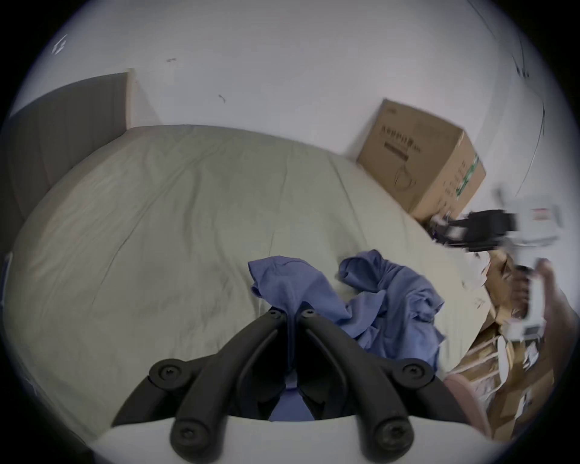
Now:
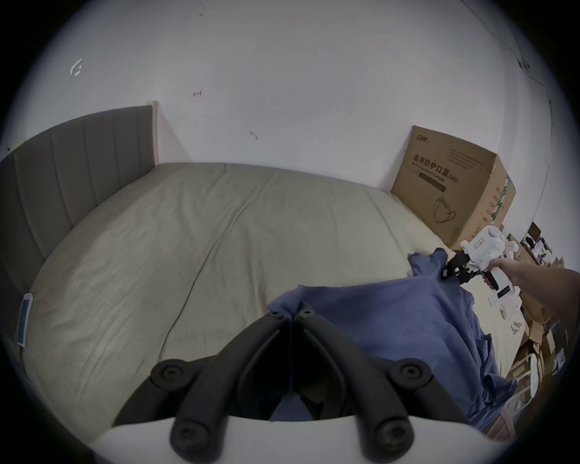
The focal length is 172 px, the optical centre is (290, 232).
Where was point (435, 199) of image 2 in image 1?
[397, 168]
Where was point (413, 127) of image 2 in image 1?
[384, 100]
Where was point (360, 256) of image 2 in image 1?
[301, 200]
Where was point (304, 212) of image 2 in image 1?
[256, 163]
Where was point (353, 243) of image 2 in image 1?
[297, 189]
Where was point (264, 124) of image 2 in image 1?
[232, 87]
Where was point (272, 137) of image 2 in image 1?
[240, 101]
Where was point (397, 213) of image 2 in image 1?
[356, 176]
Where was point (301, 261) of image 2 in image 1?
[241, 197]
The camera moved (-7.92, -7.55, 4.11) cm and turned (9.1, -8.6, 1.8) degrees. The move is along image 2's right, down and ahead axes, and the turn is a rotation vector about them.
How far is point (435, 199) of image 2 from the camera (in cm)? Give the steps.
Same point in image 1: (397, 168)
Lens distortion: too large to triangulate
Depth ≈ 67.5 cm
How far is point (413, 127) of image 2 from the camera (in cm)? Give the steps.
Same point in image 1: (384, 100)
Lens distortion: too large to triangulate
Depth ≈ 77.6 cm
